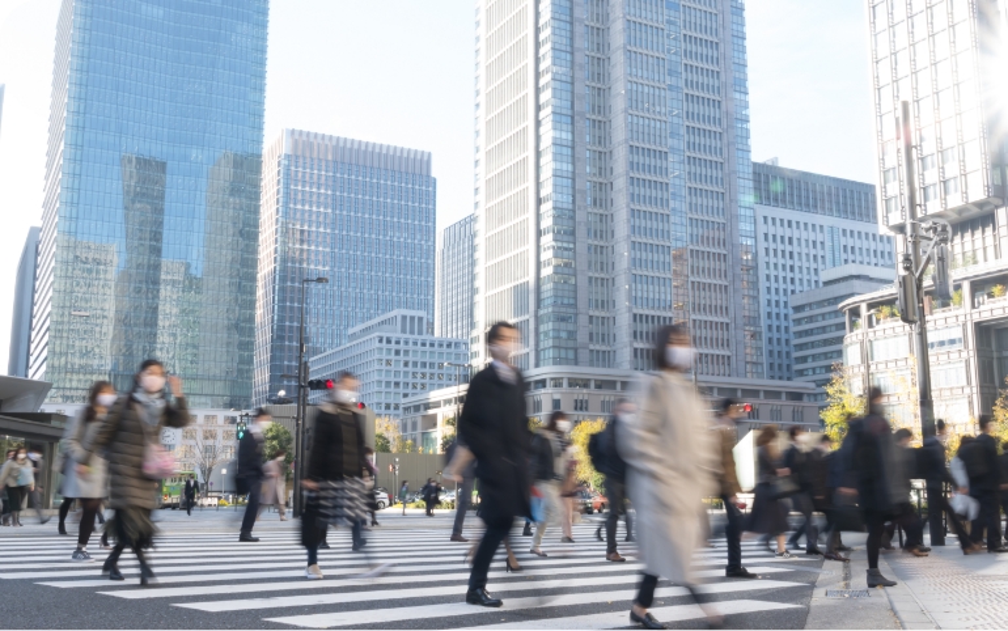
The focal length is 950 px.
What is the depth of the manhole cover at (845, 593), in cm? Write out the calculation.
Opposite edges: (825, 593), (869, 593)
True size ≈ 35.1 cm
Apparent size = 869 − 825 = 44 px
Depth = focal length × true size / apparent size = 950 × 35.1 / 44 = 757.8 cm
